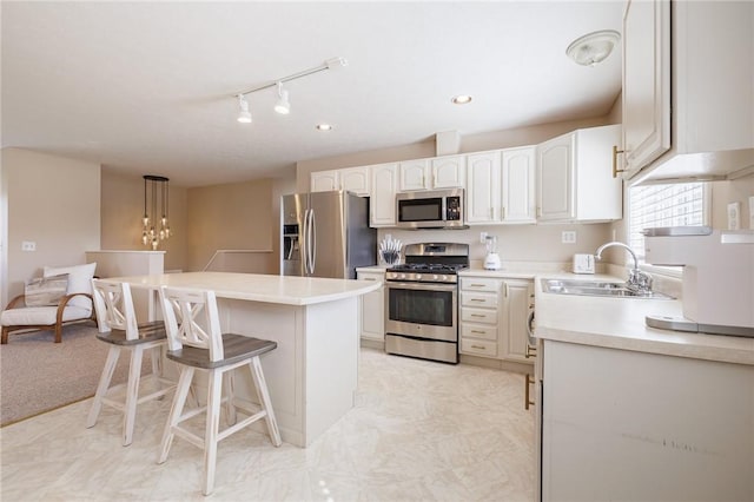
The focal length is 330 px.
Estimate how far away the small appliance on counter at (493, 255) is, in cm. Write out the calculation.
Edges: (492, 235), (492, 270)
Actual size ≈ 36.8 cm
Size in the image = 270 − 235 = 35 px
Depth = focal length × actual size / size in the image = 330 × 36.8 / 35 = 347.0 cm
